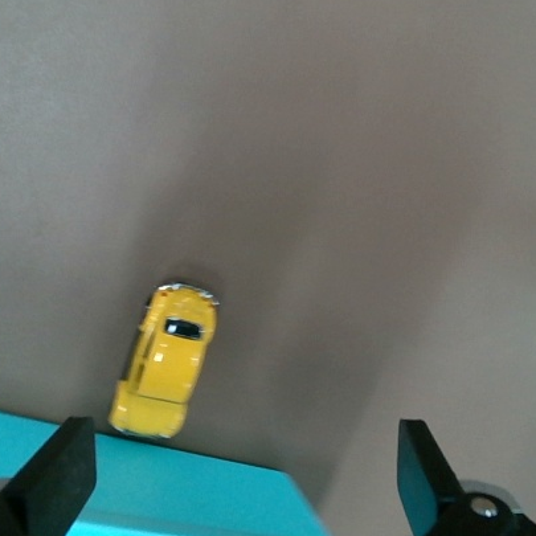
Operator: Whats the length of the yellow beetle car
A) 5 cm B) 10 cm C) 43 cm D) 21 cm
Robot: B) 10 cm
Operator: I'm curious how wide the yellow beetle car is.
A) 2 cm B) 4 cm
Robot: B) 4 cm
